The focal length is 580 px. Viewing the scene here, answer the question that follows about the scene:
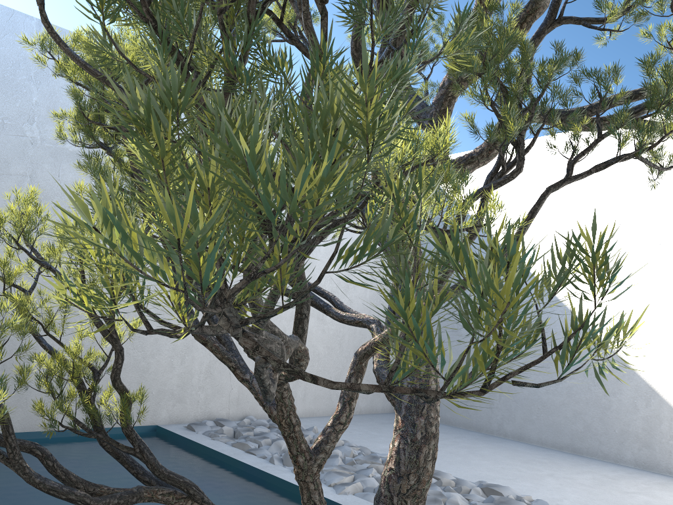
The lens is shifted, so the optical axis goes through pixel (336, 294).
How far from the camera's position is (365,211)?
2.12ft

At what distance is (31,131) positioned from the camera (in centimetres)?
387

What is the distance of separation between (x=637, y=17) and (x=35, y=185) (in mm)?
3642

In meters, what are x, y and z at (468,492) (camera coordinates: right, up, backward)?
(0.75, -1.12, -3.29)

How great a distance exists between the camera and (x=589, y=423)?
472 centimetres

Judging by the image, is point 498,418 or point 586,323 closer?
point 586,323

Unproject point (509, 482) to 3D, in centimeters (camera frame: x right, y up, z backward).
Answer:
(109, -118, -365)

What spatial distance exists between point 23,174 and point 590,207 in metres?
4.33

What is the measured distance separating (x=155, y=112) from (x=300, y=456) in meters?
1.47

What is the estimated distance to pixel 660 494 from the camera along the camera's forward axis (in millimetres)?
3662

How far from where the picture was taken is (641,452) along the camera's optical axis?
4408 mm

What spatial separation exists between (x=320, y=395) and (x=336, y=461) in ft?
6.25

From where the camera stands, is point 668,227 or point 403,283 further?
point 668,227

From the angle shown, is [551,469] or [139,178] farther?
[551,469]

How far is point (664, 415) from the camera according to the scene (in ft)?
14.1

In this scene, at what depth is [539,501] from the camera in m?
3.10

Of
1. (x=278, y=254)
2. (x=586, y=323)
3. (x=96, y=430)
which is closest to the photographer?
(x=278, y=254)

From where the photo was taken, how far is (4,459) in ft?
4.02

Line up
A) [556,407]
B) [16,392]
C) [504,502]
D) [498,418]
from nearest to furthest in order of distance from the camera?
1. [504,502]
2. [16,392]
3. [556,407]
4. [498,418]

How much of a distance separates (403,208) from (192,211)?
15 centimetres

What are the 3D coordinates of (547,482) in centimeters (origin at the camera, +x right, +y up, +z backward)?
(135, -120, -373)

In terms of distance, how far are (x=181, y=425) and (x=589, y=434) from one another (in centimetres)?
327

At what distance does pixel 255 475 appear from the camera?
3468 millimetres
